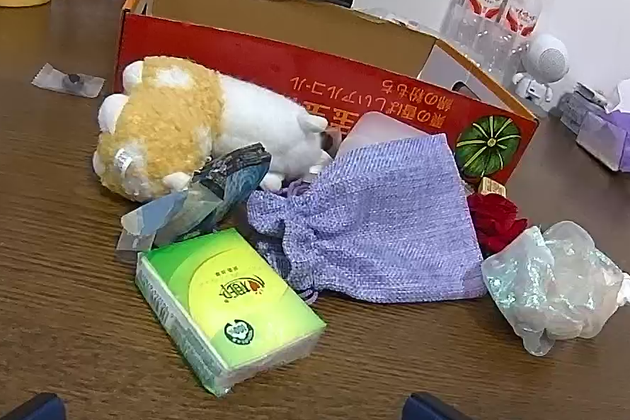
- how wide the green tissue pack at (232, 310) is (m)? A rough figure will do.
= 0.05
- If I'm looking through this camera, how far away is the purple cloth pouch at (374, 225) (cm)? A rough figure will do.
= 27
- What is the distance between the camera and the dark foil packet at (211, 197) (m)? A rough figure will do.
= 0.23
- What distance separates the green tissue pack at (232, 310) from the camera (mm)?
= 198
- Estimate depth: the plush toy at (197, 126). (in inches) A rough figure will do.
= 10
